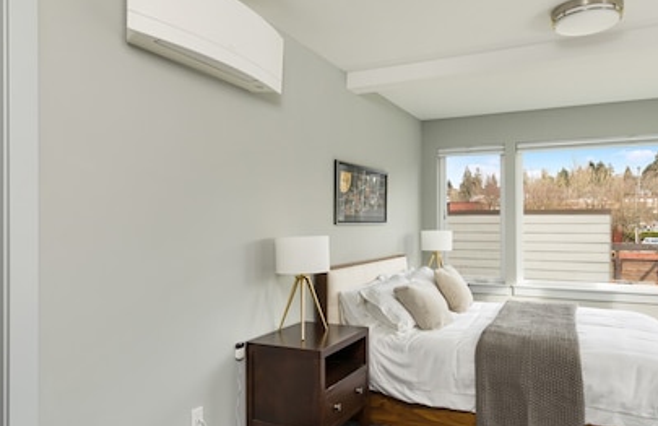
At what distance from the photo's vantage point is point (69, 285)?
6.09 feet

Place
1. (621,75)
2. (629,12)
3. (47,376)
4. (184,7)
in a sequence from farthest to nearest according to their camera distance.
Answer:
(621,75) > (629,12) > (184,7) > (47,376)

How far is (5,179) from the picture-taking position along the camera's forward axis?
65.2 inches

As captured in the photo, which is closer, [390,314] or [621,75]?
[390,314]

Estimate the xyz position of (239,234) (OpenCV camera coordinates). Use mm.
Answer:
(-488, 126, 2777)

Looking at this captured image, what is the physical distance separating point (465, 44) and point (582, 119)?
7.56 feet

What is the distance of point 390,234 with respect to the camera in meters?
4.90

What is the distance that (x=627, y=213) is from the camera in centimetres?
501

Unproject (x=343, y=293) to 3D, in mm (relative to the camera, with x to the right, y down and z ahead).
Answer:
(105, 566, 3480)

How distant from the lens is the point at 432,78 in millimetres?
3796

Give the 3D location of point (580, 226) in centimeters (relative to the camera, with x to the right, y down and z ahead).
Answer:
(262, 15, 518)

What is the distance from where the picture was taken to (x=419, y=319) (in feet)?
10.9

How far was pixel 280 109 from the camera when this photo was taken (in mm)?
3164

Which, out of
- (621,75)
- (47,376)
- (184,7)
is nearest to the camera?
(47,376)

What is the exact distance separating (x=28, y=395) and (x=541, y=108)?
5061mm

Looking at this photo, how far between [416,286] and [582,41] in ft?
6.30

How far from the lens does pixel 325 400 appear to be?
2.55 m

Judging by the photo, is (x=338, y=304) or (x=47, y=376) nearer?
(x=47, y=376)

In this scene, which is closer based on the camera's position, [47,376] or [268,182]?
[47,376]

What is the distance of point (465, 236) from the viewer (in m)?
5.64

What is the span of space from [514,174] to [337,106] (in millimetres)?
2463

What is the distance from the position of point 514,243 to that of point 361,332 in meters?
2.95

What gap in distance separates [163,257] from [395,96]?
3069mm
